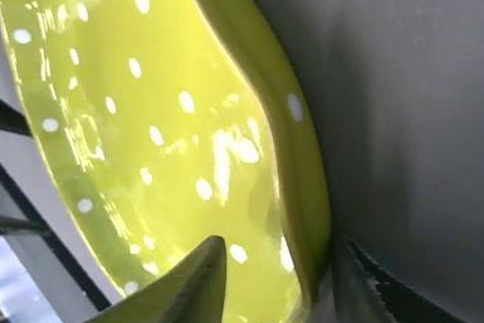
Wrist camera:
**Is the gripper lined up with the yellow-green plate near (142, 112) to within 0.9 inches? True or false?**
False

**How far is it, along the gripper's heading, from the fingertips to the yellow-green plate near (142, 112)? Answer in inches.**
About 2.4 inches

